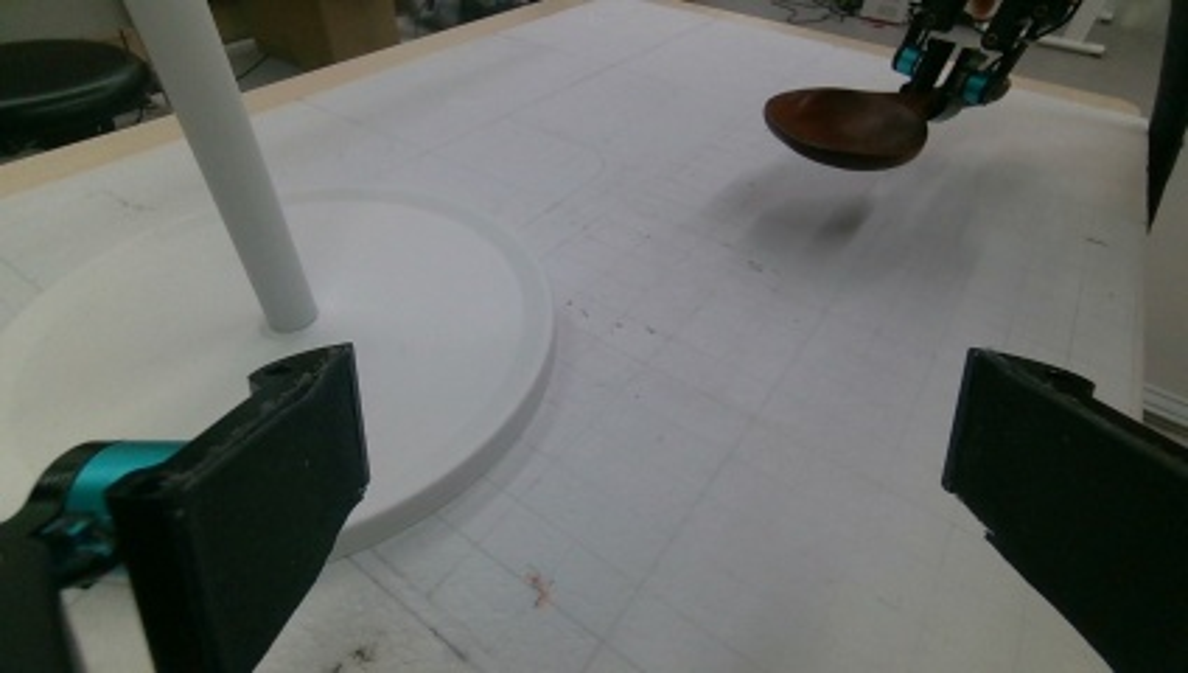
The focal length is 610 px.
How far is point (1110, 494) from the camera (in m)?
0.066
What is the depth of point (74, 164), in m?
0.359
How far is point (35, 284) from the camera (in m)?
0.264
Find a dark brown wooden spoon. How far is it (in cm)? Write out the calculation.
Pixel: (855, 130)
Endpoints: (767, 124), (927, 133)
Size in the image = √((927 − 767)² + (133 − 124)²) = 160 px
Real size ≈ 8.0 cm
Depth = focal length × real size ÷ size in the image = 610 × 8.0 ÷ 160 = 30.5 cm
